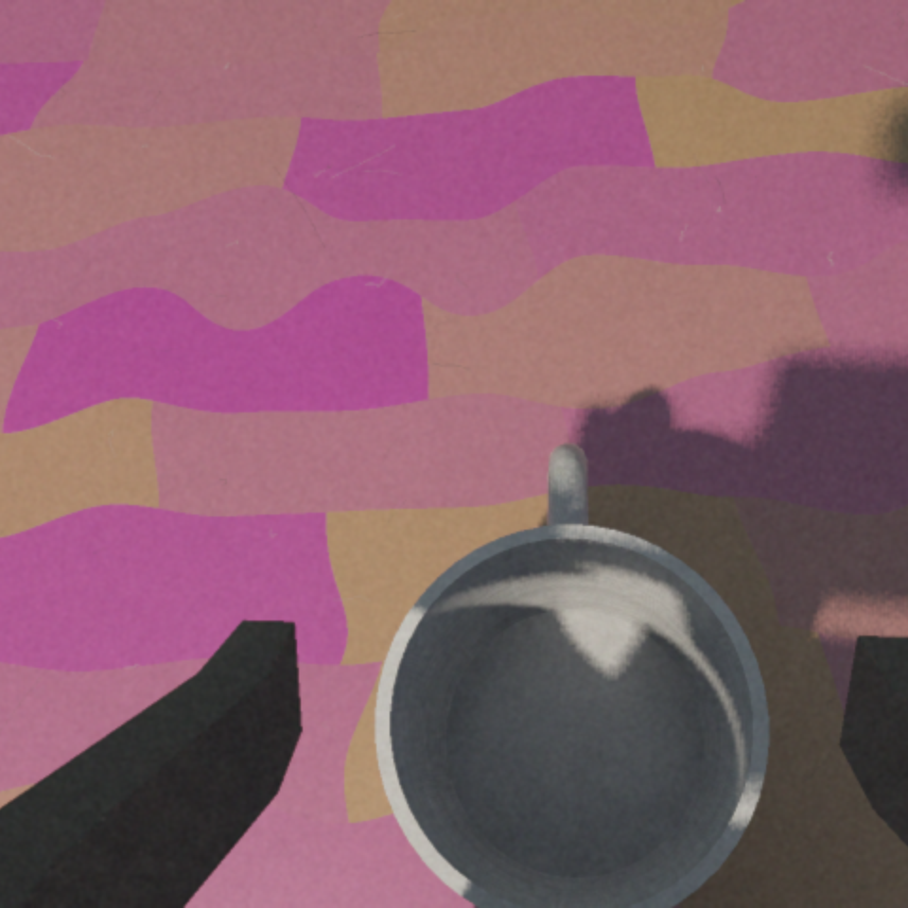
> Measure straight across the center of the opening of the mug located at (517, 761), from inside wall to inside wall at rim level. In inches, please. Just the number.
3.0
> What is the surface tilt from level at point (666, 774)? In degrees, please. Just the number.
0
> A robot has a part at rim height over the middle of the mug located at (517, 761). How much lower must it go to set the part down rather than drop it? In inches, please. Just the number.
2.8
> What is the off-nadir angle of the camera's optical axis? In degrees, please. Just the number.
23
